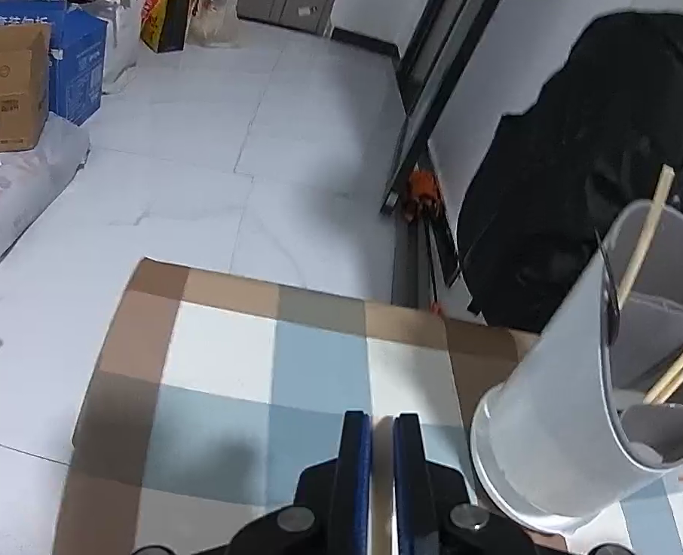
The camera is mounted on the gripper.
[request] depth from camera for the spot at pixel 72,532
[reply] 16.7 cm.
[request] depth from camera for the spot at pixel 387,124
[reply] 160.1 cm.
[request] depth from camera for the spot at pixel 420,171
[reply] 120.9 cm.
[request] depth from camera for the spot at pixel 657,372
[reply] 21.7 cm.
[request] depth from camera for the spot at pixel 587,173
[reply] 41.5 cm.
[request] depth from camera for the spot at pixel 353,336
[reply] 31.0 cm.
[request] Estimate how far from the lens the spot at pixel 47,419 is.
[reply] 57.0 cm.
